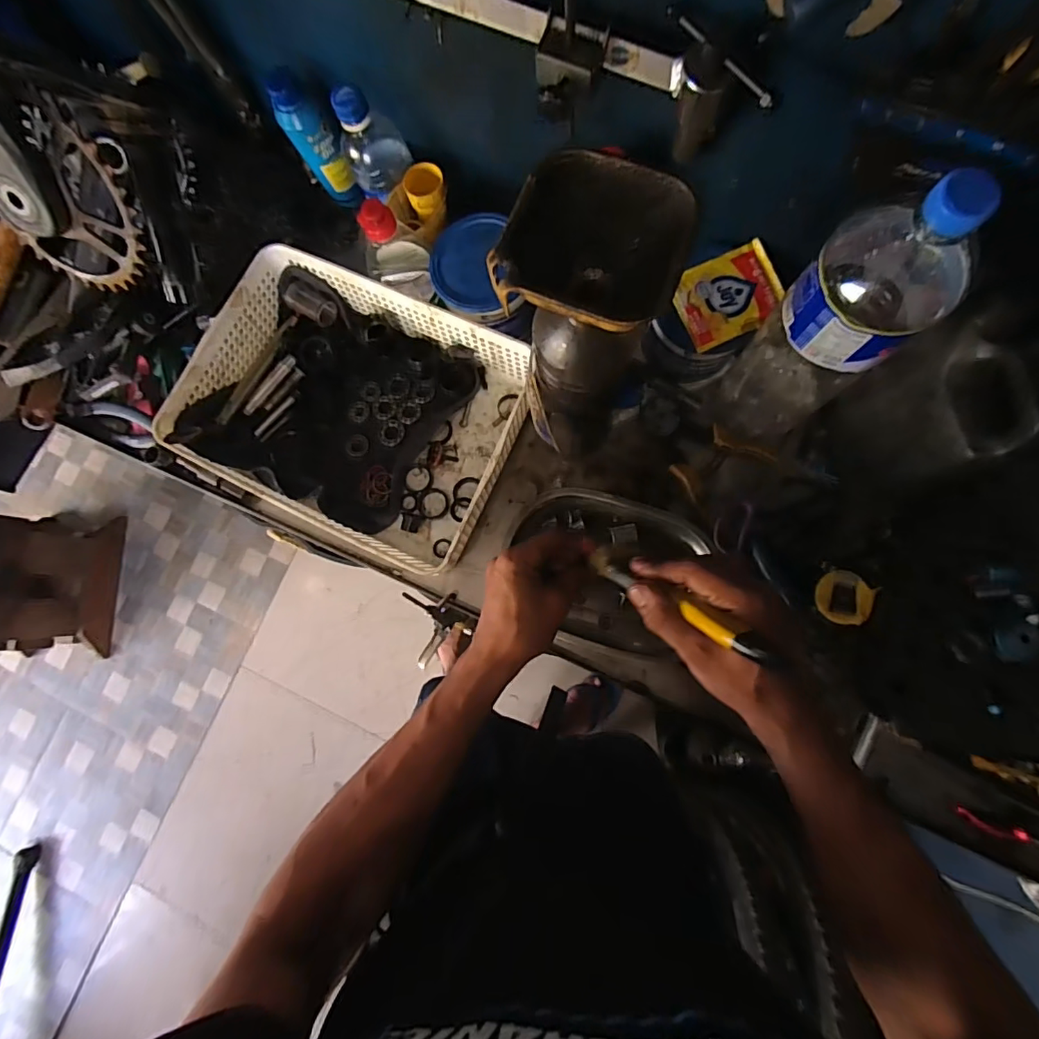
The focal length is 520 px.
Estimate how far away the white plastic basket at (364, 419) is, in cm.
55.7
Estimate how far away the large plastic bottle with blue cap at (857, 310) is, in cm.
42.1
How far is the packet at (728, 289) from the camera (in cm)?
48.8
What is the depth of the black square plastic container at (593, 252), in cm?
30.4
